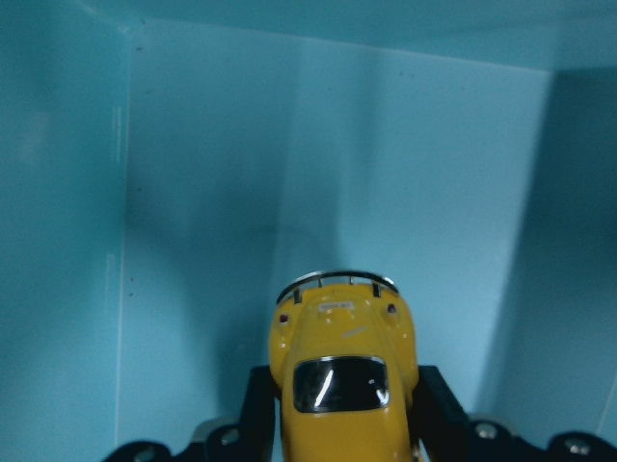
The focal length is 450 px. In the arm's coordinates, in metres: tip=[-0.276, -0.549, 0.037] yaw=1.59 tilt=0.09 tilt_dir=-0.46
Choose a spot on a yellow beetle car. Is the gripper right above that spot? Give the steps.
Yellow beetle car: pixel (343, 365)
Where the gripper would land: (341, 350)
Offset right in the picture ≈ -0.001 m
Offset up in the picture ≈ 0.029 m (measured in the arm's xy plane; from this camera angle, the point appears below the landing spot)
Picture right, in the arm's axes = (cos(yaw), sin(yaw)) = (cos(1.59), sin(1.59)) = (-0.019, 1.000)
Picture up, in the arm's axes = (-sin(yaw), cos(yaw)) = (-1.000, -0.019)
Move = offset right × picture right + offset up × picture up = -0.001 × (-0.019, 1.000) + 0.029 × (-1.000, -0.019) = (-0.029, -0.002) m
New position = tip + move = (-0.276, -0.549) + (-0.029, -0.002) = (-0.305, -0.551) m
Length of the move = √((-0.029)² + (-0.002)²) = 0.029 m
Lined up (within 0.02 m)? 0.029 ≥ 0.02, so no
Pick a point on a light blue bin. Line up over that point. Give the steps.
Light blue bin: pixel (202, 153)
Where the gripper would land: (341, 350)
Offset right in the picture ≈ -0.055 m
Offset up in the picture ≈ 0.087 m
Picture right, in the arm's axes = (cos(yaw), sin(yaw)) = (cos(1.59), sin(1.59)) = (-0.019, 1.000)
Picture up, in the arm's axes = (-sin(yaw), cos(yaw)) = (-1.000, -0.019)
Move = offset right × picture right + offset up × picture up = -0.055 × (-0.019, 1.000) + 0.087 × (-1.000, -0.019) = (-0.086, -0.057) m
New position = tip + move = (-0.276, -0.549) + (-0.086, -0.057) = (-0.362, -0.606) m
Length of the move = √((-0.086)² + (-0.057)²) = 0.103 m
Lined up before moving (within 0.02 m)? 0.103 ≥ 0.02, so no
